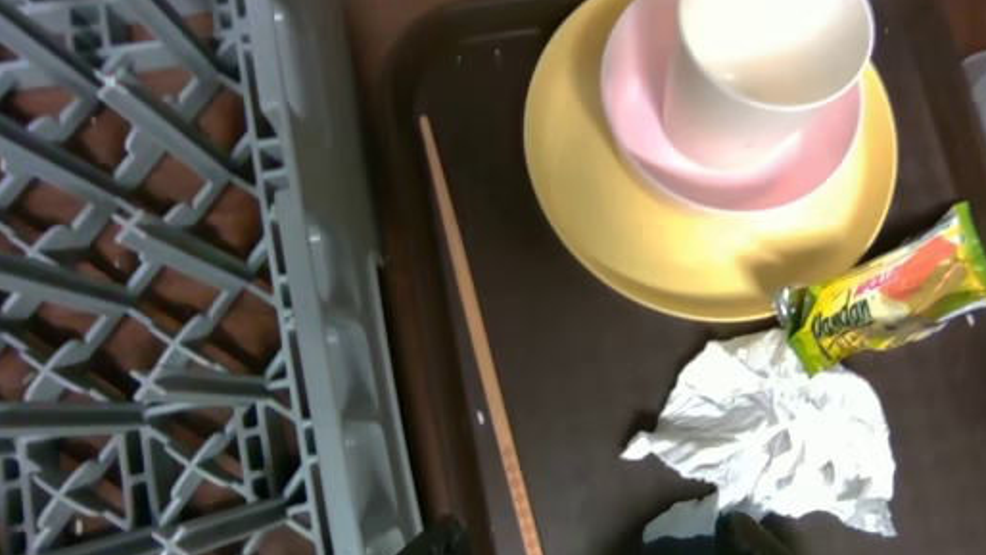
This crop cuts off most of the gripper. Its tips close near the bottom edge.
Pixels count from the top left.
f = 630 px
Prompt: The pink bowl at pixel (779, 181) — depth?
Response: Roughly 28.3 cm.

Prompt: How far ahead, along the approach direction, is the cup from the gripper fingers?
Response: 18.7 cm forward.

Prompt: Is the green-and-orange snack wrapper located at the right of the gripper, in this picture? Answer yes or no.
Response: yes

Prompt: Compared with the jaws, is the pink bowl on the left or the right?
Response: Right, that's it.

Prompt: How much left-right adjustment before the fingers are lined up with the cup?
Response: Around 7.0 cm to the right.

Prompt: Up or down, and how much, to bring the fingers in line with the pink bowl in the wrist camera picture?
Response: Roughly 0.7 cm up.

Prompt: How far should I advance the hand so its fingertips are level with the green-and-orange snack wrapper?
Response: I'd say 20.9 cm.

